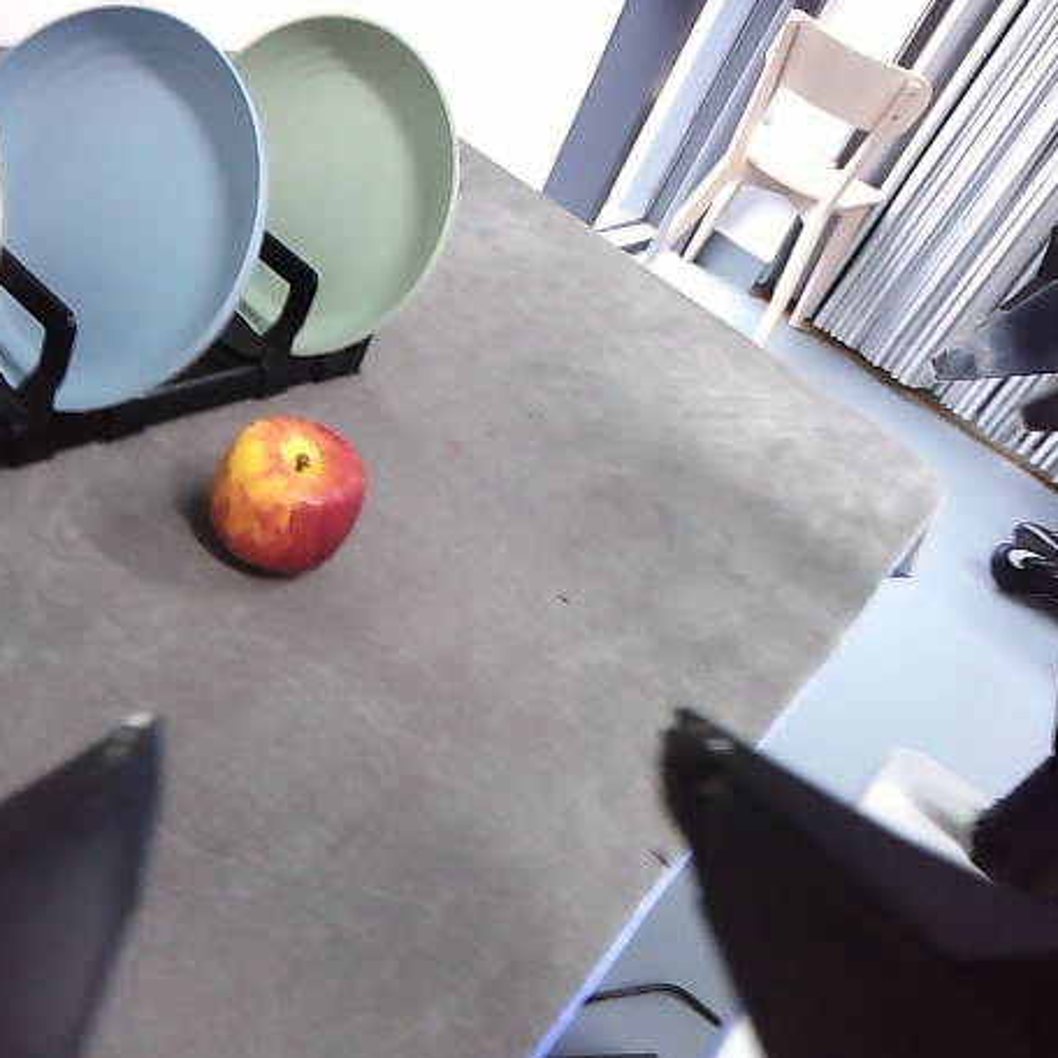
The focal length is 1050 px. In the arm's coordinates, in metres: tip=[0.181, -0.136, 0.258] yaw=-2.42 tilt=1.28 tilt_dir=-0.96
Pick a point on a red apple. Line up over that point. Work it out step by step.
Red apple: pixel (288, 497)
Spot straight below the gripper: below the image
Error right in the image ≈ 0.006 m
Error up in the image ≈ 0.309 m
Image right, in the arm's axes = (cos(yaw), sin(yaw)) = (cos(-2.42), sin(-2.42)) = (-0.751, -0.661)
Image up, in the arm's axes = (-sin(yaw), cos(yaw)) = (0.661, -0.751)
Move = error right × image right + error up × image up = 0.006 × (-0.751, -0.661) + 0.309 × (0.661, -0.751) = (0.200, -0.236) m
New position = tip + move = (0.181, -0.136) + (0.200, -0.236) = (0.381, -0.372) m
Distance to move = √(0.200² + (-0.236)²) = 0.309 m
Lined up to begin with (within 0.02 m)? 0.309 ≥ 0.02, so no
